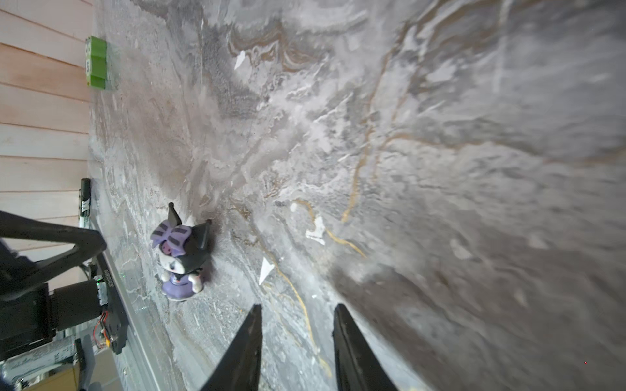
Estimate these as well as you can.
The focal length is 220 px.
<question>What depth would a depth sensor at the camera report for the toppled figurine located at (181, 240)?
(1) 7.6cm (2) 15.5cm</question>
<answer>2</answer>
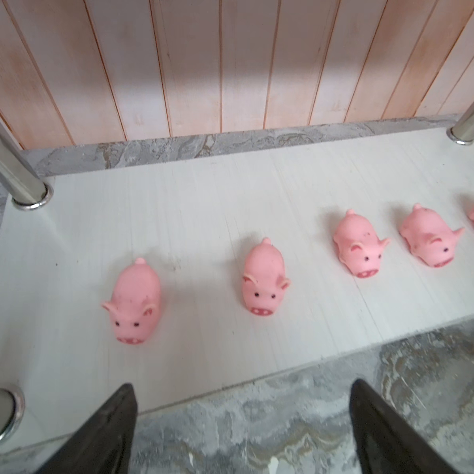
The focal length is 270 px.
<question>What depth would a depth sensor at the camera report for the pink pig located at (132, 307)?
(1) 3.8cm (2) 16.1cm (3) 6.1cm (4) 9.9cm</question>
<answer>2</answer>
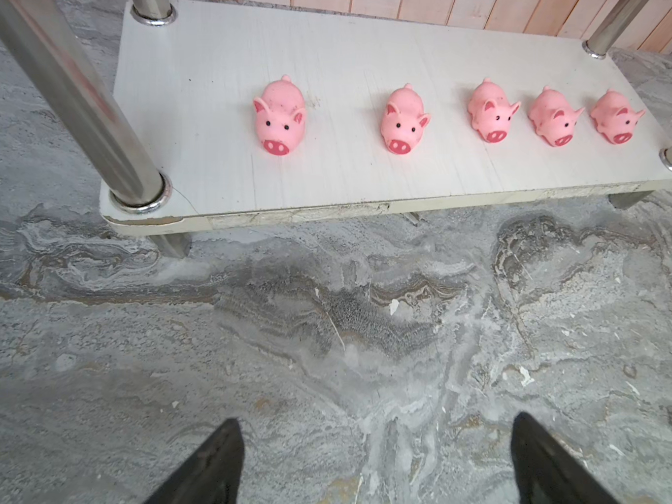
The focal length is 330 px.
<question>What depth would a depth sensor at the camera report for the pink pig located at (279, 107)?
(1) 20.9cm (2) 31.4cm (3) 13.9cm (4) 9.3cm</question>
<answer>1</answer>
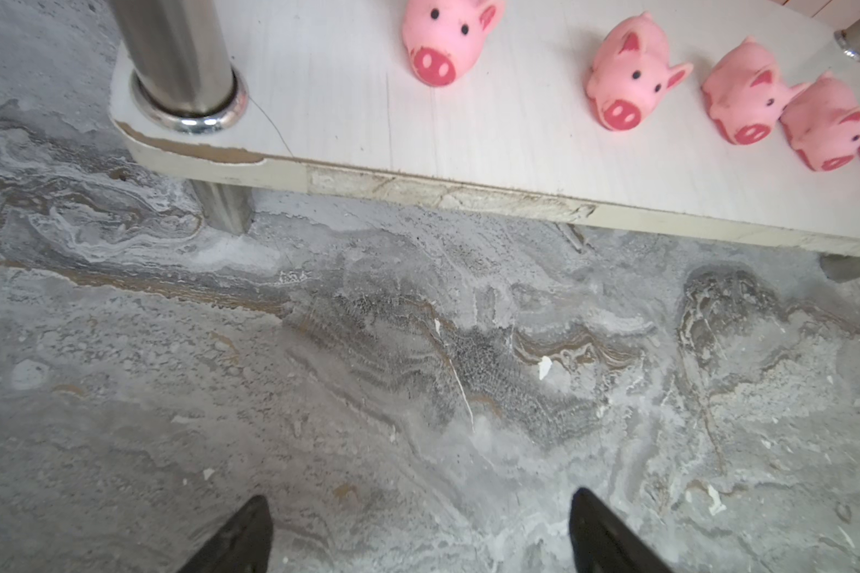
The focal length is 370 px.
<question>What depth would a depth sensor at the camera report for the neighbour pig located at (826, 122)?
(1) 19.9cm (2) 27.9cm</question>
<answer>1</answer>
